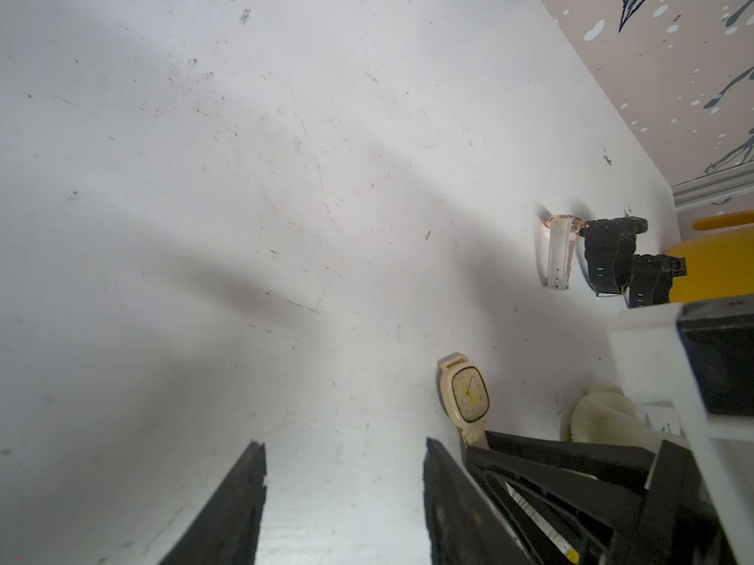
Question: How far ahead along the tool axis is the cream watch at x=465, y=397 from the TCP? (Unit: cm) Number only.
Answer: 7.8

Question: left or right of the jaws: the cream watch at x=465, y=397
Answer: right

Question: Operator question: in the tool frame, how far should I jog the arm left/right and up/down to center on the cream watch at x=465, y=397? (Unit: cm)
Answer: 7.4 to the right and 6.0 down

